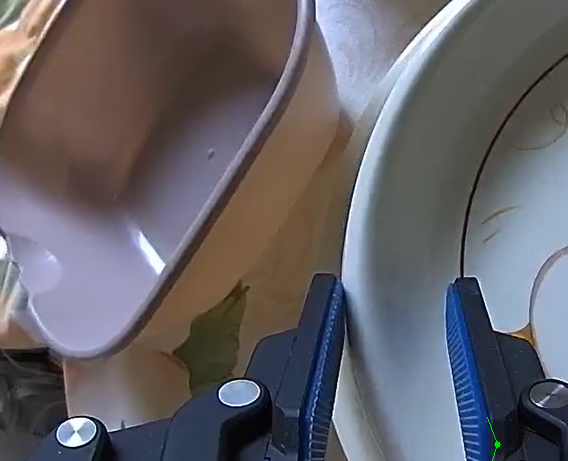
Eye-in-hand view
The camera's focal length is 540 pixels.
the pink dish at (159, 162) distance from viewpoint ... 23.0 cm
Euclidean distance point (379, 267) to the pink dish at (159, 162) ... 14.2 cm
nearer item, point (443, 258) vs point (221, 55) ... point (443, 258)
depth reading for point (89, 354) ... 14.6 cm
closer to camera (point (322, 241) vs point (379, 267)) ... point (379, 267)
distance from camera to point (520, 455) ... 6.6 cm
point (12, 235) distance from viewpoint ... 19.4 cm
